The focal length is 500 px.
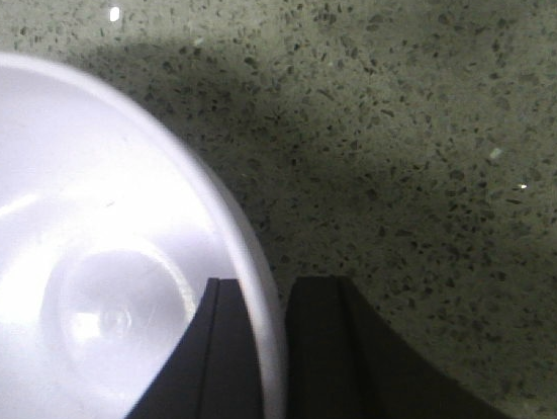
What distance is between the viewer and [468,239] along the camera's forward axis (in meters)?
0.15

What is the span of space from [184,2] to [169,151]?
80mm

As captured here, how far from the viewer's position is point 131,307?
149 mm

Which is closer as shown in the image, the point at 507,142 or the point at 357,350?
the point at 357,350

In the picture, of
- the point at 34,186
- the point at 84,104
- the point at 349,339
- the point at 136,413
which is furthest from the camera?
the point at 34,186

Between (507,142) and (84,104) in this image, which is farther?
(507,142)

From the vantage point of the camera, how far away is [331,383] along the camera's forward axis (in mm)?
83

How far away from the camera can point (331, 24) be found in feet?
0.49

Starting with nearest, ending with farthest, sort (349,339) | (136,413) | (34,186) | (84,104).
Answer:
(136,413)
(349,339)
(84,104)
(34,186)

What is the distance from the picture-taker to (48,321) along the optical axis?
15.3cm

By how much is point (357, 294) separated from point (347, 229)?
5.2 centimetres

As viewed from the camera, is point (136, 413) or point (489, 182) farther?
point (489, 182)

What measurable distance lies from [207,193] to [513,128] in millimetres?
100

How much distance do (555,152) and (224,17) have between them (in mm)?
107

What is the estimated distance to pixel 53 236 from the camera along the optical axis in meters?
0.15

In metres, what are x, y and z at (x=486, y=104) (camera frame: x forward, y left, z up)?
(0.147, -0.061, 0.031)

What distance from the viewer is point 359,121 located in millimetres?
152

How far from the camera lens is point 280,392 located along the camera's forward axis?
8.4 centimetres

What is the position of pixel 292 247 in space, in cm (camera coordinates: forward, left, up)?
(15.7, -0.4, -1.2)

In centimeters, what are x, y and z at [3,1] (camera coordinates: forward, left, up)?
(16.6, 9.2, 7.0)

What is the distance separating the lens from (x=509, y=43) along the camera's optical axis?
0.474ft

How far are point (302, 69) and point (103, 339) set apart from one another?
10.1 centimetres

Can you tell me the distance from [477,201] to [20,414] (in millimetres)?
146
